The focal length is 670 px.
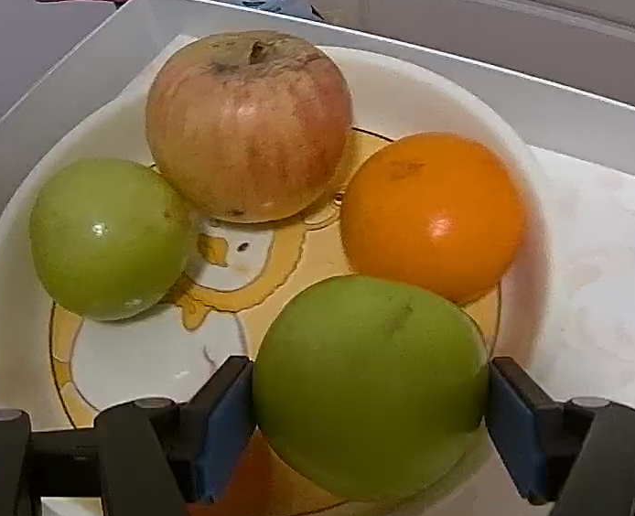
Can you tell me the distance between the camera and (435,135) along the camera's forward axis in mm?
211

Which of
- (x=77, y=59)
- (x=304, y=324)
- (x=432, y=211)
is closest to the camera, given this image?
(x=304, y=324)

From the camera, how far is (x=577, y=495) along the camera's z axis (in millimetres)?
71

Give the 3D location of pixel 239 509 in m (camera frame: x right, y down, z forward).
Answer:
(-0.023, 0.072, 0.186)

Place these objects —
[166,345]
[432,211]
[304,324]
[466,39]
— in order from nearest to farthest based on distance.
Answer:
[304,324]
[432,211]
[166,345]
[466,39]

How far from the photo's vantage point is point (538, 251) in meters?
0.203

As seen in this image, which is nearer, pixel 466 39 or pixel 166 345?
pixel 166 345

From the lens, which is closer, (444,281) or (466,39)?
(444,281)

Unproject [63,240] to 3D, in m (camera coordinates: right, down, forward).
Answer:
(-0.081, -0.005, 0.206)

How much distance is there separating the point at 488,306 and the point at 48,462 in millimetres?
158

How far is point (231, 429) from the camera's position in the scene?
0.119 m

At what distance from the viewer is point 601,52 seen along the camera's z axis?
1170mm

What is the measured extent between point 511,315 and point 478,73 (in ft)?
0.314

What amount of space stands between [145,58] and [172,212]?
0.452ft

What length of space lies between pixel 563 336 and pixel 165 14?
0.765 feet

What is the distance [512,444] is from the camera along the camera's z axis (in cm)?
11.0

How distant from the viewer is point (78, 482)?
9.2 cm

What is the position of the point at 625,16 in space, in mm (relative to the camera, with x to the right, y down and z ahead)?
(548, -427, 1078)

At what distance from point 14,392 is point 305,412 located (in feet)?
0.429

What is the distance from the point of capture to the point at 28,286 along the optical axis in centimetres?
23.8

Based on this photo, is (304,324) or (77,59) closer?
(304,324)

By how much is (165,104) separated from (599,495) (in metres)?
0.184

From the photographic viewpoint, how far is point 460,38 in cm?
133.0
